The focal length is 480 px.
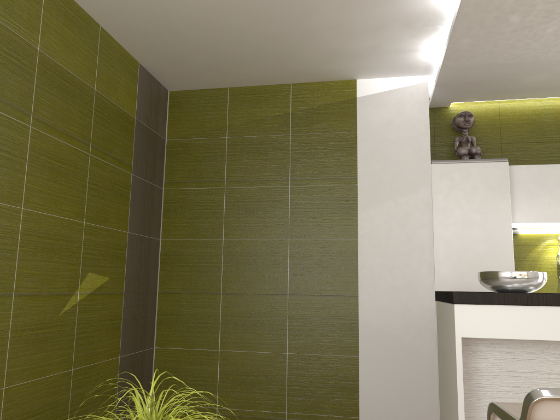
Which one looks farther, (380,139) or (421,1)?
(380,139)

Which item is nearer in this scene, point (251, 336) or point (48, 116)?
point (48, 116)

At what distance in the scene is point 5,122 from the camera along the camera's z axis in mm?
2263

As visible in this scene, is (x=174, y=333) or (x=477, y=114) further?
(x=477, y=114)

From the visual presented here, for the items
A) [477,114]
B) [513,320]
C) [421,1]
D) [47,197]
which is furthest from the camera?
[477,114]

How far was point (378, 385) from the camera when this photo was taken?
341 cm

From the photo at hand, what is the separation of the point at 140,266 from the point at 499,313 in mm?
2449

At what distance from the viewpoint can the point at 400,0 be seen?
274 centimetres

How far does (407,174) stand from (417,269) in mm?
703

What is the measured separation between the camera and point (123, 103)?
334cm

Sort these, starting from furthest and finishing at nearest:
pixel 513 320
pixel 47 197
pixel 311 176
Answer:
pixel 311 176, pixel 47 197, pixel 513 320

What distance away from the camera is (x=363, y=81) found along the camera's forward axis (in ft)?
12.4

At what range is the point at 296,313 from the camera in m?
3.59

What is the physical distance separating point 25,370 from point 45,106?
133cm

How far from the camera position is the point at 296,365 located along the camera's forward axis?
3535 mm

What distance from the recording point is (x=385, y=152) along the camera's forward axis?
3659mm

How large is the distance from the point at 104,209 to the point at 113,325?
763mm

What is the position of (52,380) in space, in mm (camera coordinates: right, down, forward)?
(-1203, 905, 2568)

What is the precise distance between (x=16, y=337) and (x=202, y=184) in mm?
1889

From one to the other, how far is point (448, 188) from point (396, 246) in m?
0.57

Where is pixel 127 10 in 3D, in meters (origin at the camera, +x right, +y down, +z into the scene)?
(-0.91, -1.19, 2.89)

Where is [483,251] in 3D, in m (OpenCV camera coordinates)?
(1.44, 0.30, 3.42)

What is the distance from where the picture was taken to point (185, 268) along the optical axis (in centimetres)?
381
